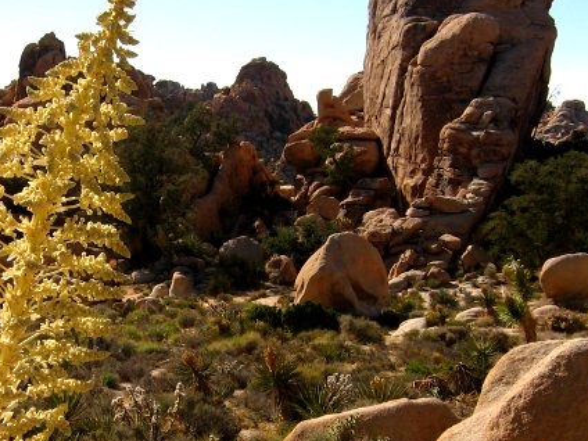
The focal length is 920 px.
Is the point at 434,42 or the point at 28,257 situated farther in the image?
the point at 434,42

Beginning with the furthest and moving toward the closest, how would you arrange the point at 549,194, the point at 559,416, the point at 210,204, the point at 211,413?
the point at 210,204, the point at 549,194, the point at 211,413, the point at 559,416

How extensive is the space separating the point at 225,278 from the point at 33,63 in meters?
28.6

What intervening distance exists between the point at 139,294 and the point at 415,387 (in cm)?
1931

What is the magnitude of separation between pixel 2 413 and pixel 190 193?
136ft

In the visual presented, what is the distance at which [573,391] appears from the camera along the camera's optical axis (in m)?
8.29

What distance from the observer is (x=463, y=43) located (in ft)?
159

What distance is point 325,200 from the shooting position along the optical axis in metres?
47.7

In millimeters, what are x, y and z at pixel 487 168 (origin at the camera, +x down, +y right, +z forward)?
(-2467, 9275, 45291)

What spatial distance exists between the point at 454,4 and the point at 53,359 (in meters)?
51.7

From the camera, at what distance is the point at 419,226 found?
43486mm

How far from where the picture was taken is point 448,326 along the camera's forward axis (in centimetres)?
2615

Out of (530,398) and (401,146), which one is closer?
(530,398)

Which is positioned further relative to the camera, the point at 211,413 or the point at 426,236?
the point at 426,236

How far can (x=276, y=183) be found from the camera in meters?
52.0

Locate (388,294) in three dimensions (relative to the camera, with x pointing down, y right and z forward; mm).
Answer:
(2540, 3211, 31496)

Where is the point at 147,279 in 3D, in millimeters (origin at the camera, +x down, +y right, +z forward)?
(2532, -6288, 39082)

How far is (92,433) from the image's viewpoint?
41.9ft

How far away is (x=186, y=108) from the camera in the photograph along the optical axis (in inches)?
2618

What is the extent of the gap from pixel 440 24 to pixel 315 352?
106 feet

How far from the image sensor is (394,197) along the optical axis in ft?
162

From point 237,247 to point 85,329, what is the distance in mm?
36789

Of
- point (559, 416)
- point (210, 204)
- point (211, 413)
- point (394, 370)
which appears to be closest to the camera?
point (559, 416)
